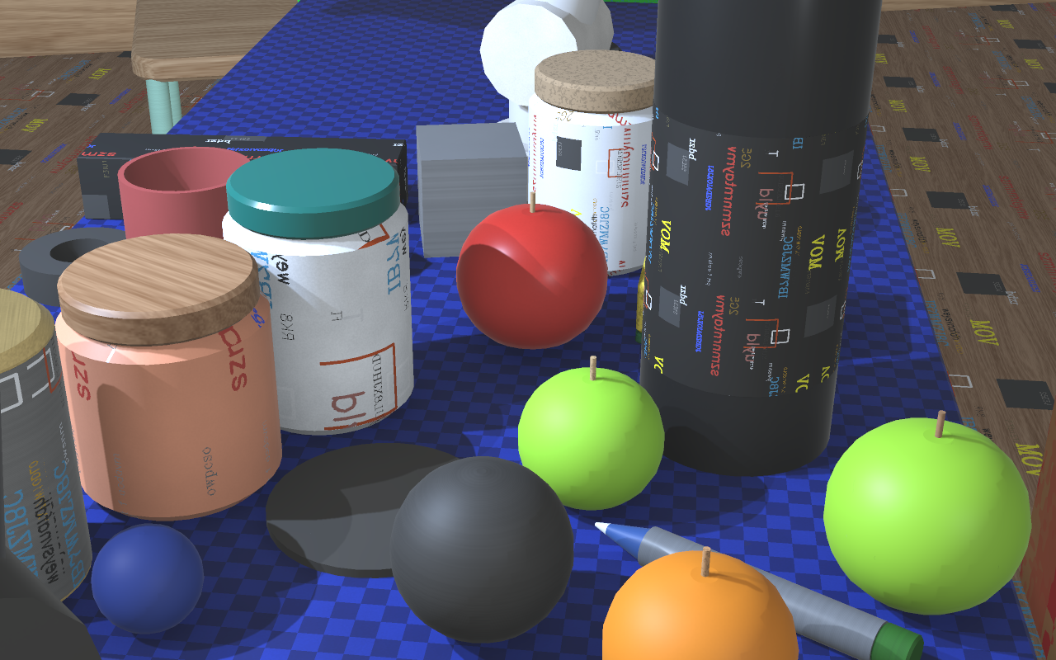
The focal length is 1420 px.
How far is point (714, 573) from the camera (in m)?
0.460
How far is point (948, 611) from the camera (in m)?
0.517
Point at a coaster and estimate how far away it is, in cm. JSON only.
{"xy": [347, 506], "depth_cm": 59.1}
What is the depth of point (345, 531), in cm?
57.4
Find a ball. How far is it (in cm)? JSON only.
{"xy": [147, 578], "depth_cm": 50.1}
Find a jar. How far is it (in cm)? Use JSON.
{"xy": [329, 282], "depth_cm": 60.8}
